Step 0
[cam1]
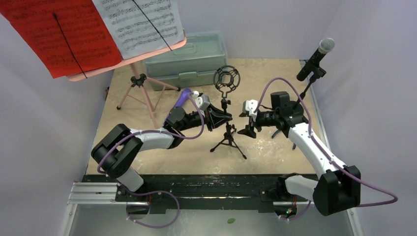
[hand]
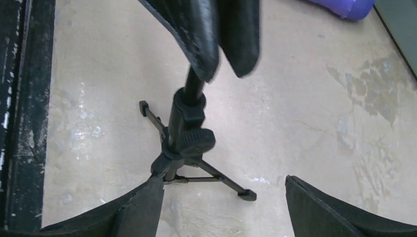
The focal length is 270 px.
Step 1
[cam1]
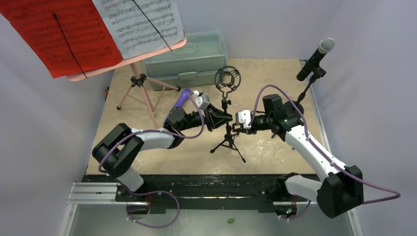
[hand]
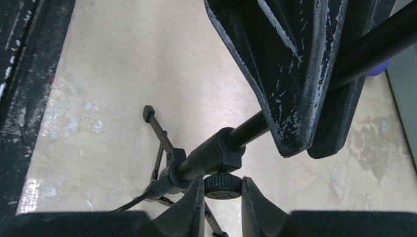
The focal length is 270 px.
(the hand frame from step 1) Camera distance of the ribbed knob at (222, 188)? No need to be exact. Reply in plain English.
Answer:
Along the camera's viewing axis, the ribbed knob at (222, 188) is 13 cm out.
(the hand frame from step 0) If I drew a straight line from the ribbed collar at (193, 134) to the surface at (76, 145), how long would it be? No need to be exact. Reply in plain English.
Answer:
Measured point to point, the ribbed collar at (193, 134) and the surface at (76, 145) are 21 cm apart.
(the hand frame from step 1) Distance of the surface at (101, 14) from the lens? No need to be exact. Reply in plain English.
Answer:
In camera coordinates, the surface at (101, 14) has a depth of 34 cm.
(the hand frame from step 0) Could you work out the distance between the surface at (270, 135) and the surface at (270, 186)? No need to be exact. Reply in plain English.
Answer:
From the surface at (270, 135) to the surface at (270, 186) it is 6 cm.
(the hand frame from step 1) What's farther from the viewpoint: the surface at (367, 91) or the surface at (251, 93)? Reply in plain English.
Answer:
Of the surface at (367, 91) and the surface at (251, 93), the more remote from the camera is the surface at (367, 91).
